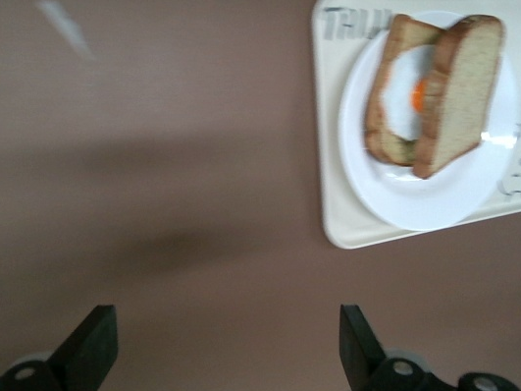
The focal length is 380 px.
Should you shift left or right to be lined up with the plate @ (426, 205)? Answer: Right, no doubt.
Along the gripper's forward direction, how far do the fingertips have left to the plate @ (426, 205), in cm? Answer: 27.2 cm or so.
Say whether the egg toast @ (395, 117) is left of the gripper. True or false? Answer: False.
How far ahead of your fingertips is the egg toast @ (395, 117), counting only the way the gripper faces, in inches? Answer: 8.7 in ahead.
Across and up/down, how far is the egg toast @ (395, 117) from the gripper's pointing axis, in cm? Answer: Move the gripper 15.1 cm to the right and 9.5 cm up.
